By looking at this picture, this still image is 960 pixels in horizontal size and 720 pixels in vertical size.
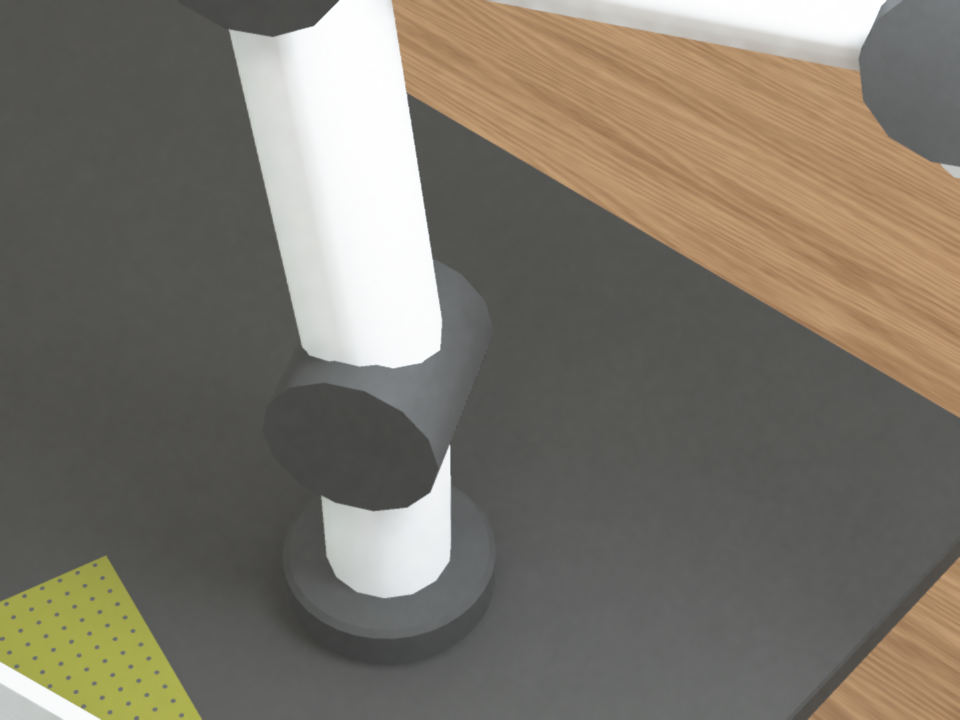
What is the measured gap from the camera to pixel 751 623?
3.971ft

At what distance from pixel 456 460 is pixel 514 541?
0.265ft

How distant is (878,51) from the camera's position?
84.3 cm

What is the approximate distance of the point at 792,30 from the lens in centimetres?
85.1

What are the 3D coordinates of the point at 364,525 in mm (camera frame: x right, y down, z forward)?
(-69, 99, 1132)

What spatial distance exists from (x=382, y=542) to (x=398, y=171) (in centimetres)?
27.3

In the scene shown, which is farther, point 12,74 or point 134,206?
point 12,74

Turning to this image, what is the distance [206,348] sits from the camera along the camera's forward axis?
1378mm

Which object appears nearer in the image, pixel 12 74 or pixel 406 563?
pixel 406 563

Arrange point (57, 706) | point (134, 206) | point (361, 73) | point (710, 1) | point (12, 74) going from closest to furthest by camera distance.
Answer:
point (710, 1), point (361, 73), point (57, 706), point (134, 206), point (12, 74)

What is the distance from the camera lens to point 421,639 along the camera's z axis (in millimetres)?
1170

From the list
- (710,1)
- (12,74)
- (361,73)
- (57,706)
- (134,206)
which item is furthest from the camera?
(12,74)

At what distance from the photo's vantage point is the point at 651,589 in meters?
1.23

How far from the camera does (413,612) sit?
1172 mm

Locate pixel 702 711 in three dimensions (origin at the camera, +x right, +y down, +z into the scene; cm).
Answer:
(13.7, 21.6, 116.4)

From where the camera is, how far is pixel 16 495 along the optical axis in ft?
4.20

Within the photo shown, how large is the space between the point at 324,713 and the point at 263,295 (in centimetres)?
37.3

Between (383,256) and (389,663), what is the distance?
31.4 cm

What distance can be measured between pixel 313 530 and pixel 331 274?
0.913 feet

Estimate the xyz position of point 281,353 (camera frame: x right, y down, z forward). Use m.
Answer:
(-0.144, -0.005, 1.375)

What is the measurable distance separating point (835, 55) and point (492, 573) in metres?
0.46

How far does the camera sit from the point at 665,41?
299.8 cm
